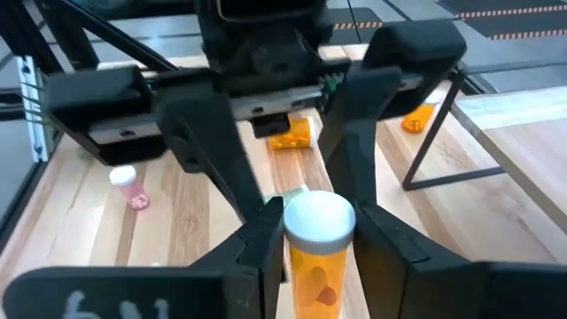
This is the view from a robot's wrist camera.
more remote of pixel <165, 162> and pixel <494, 41>:
pixel <494, 41>
nearest to cam (pixel <309, 260>|pixel <369, 115>):
pixel <309, 260>
camera proximity pixel <191, 143> vs pixel <177, 283>:
pixel <177, 283>
measured depth of pixel <100, 295>:
36mm
pixel <494, 41> to pixel <177, 283> straight line:
3190mm
